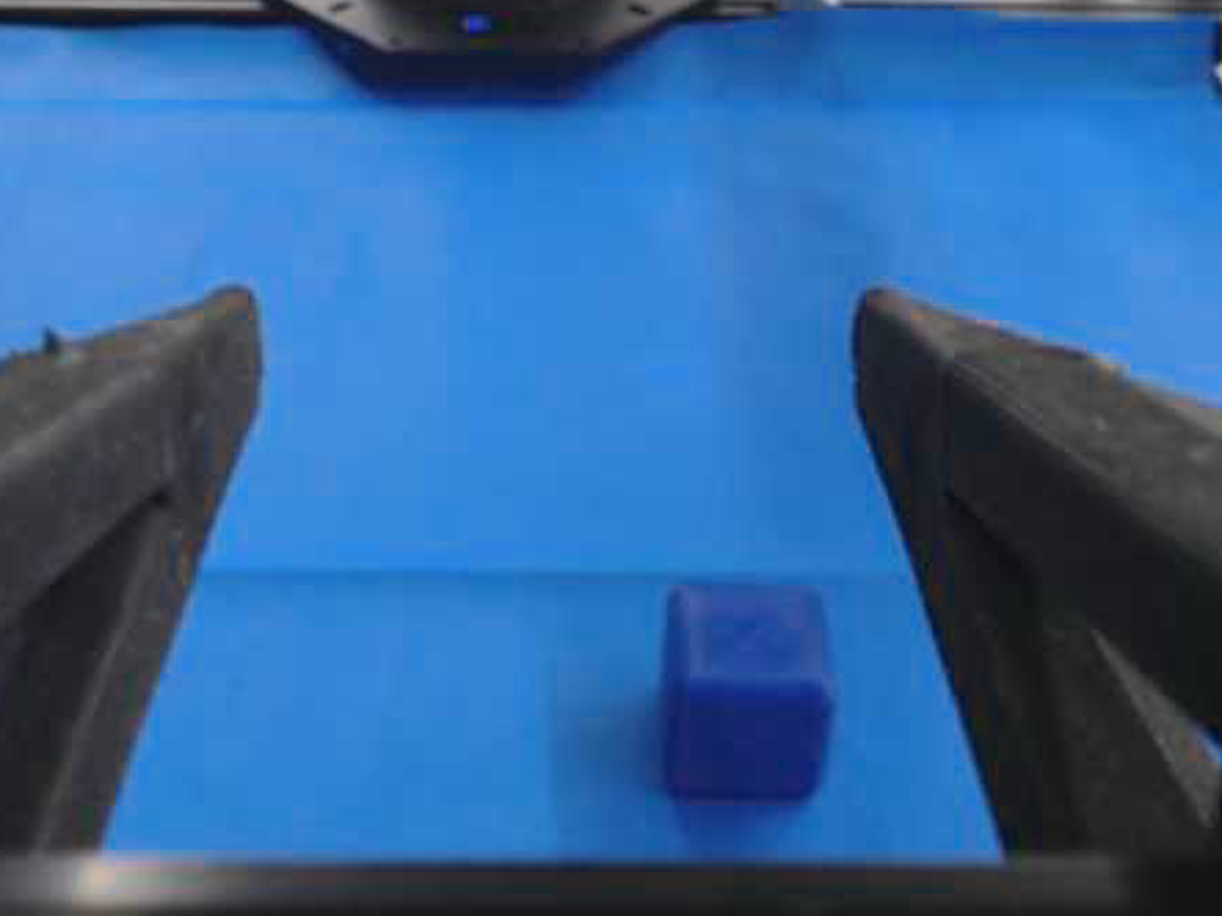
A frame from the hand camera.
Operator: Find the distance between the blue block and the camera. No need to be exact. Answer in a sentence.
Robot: The blue block lies at roughly 414 mm from the camera.
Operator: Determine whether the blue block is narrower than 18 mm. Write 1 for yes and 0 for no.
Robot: 0
